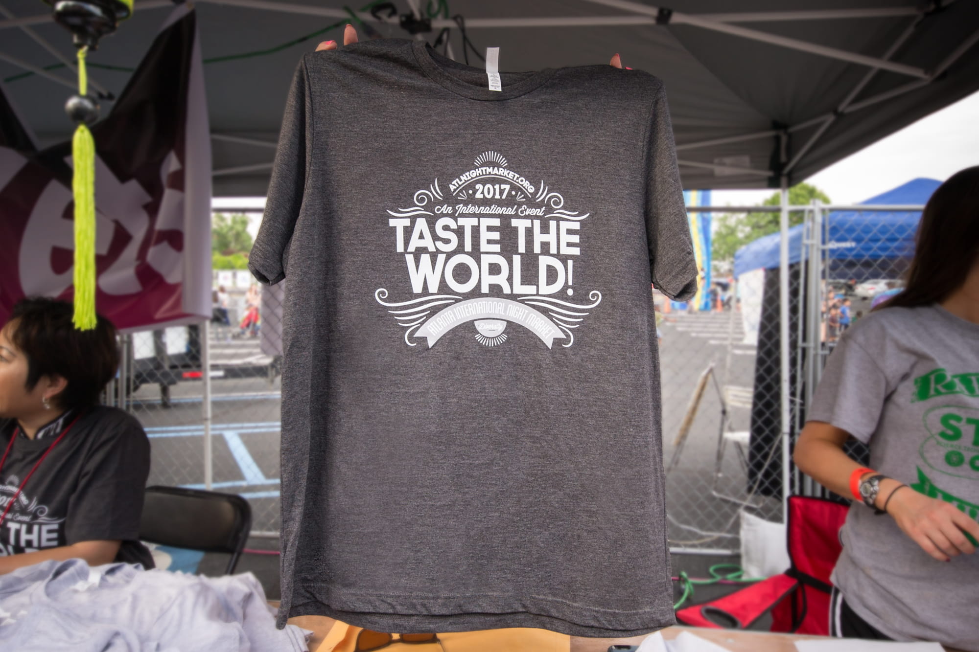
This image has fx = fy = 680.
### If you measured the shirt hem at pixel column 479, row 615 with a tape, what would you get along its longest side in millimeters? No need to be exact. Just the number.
453

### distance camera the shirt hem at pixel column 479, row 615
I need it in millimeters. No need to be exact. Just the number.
815

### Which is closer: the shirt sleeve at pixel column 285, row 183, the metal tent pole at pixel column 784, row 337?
shirt sleeve

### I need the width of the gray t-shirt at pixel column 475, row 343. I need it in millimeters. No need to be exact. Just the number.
507

